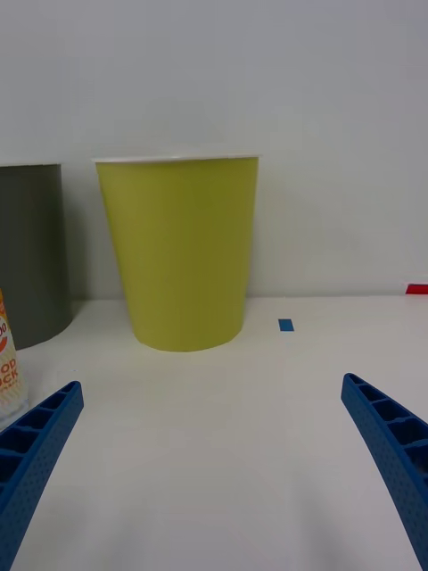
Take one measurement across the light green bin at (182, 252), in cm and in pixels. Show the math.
True size ≈ 17.0 cm
Edge pixels: (115, 255), (251, 253)
Apparent size = √((251 - 115)² + (255 - 253)²) = 136 px
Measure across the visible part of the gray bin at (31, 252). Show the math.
True size ≈ 22.7 cm
Edge pixels: (25, 166), (39, 342)
Apparent size = √((39 - 25)² + (342 - 166)²) = 177 px
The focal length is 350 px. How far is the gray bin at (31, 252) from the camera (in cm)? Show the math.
Depth = focal length × true size / apparent size = 350 × 22.7 / 177 = 44.9 cm
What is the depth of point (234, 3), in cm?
45.0
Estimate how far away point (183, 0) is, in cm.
45.0
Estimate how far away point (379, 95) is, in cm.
48.5
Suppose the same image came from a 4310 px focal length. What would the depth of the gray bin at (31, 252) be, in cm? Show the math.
Depth = focal length × true size / apparent size = 4310 × 22.7 / 177 = 552.8 cm
